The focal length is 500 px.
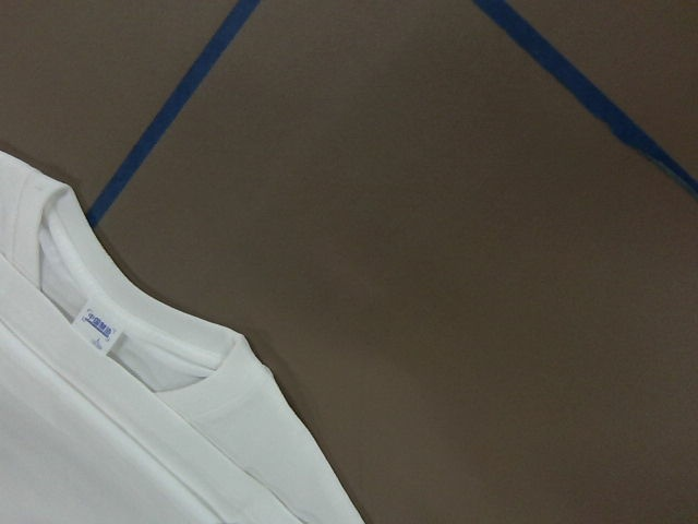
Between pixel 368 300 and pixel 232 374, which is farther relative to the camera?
pixel 232 374

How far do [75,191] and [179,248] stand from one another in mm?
77

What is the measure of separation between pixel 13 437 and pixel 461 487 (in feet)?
1.033

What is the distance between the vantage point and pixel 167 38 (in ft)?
0.939

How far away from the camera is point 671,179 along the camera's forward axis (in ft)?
0.784

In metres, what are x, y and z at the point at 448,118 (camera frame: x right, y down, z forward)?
(0.050, -0.073, 0.259)

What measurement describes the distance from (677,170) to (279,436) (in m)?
0.258

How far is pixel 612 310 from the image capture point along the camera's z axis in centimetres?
25.4

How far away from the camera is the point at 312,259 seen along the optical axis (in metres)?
0.287

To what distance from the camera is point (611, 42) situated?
0.236m

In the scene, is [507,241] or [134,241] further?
[134,241]

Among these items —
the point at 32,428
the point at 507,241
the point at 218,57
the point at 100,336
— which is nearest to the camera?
the point at 507,241

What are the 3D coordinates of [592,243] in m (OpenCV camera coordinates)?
(0.121, -0.008, 0.251)

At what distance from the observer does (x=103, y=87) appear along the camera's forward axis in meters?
0.298

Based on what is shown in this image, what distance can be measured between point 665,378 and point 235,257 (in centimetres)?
23.9

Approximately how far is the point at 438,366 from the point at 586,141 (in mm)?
138

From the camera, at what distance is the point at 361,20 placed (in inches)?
10.30

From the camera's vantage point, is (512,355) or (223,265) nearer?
(512,355)

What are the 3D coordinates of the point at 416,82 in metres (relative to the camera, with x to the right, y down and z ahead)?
(0.034, -0.092, 0.260)

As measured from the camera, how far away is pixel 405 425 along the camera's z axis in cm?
29.0

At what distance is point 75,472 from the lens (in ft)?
1.157

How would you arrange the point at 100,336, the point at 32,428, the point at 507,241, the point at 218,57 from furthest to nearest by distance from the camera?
1. the point at 32,428
2. the point at 100,336
3. the point at 218,57
4. the point at 507,241

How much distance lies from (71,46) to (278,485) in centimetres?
29.3
